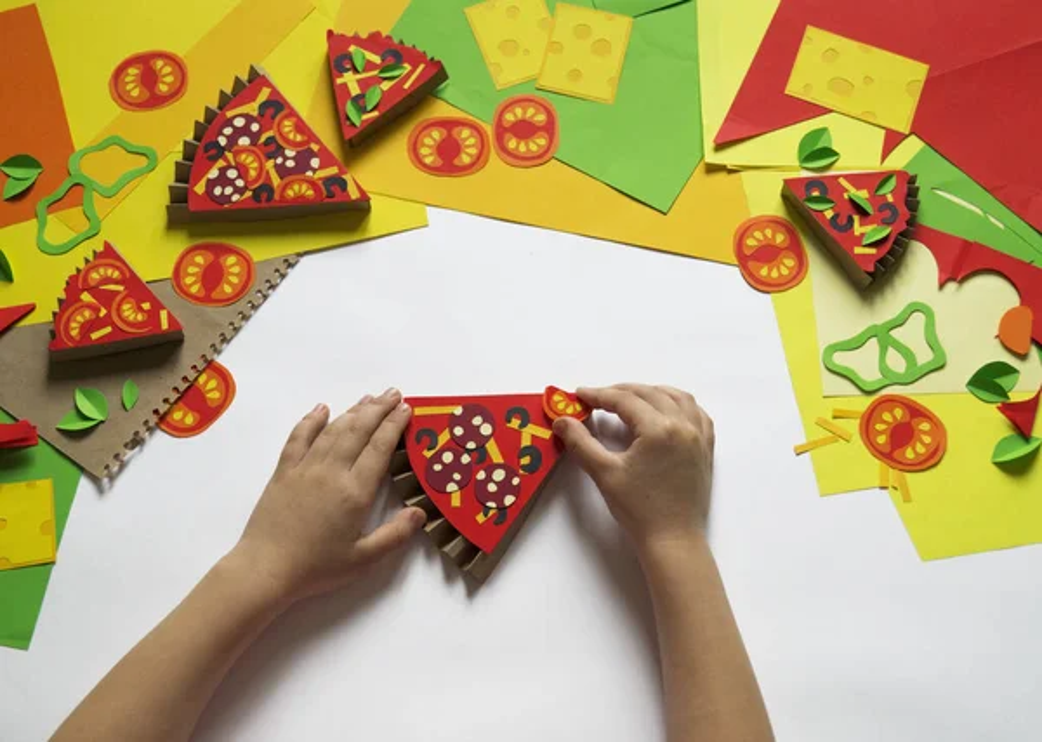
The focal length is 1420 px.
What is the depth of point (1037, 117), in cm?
93.6
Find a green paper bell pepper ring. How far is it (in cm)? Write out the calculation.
Location: (89, 192)
Opposite edges: (37, 245), (136, 145)
Size in pixels = sqrt((136 - 37)^2 + (245 - 145)^2) = 141 px
True size ≈ 9.0 cm
Depth = focal length * true size / size in pixels = 1420 * 9.0 / 141 = 90.6 cm
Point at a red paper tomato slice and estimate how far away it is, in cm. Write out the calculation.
Location: (903, 433)
Opposite edges: (863, 414), (943, 454)
Size in pixels = sqrt((943 - 863)^2 + (454 - 414)^2) = 89 px
True size ≈ 5.4 cm
Depth = focal length * true size / size in pixels = 1420 * 5.4 / 89 = 86.2 cm
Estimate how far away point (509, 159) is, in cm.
91.8
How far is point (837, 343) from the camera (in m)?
0.880
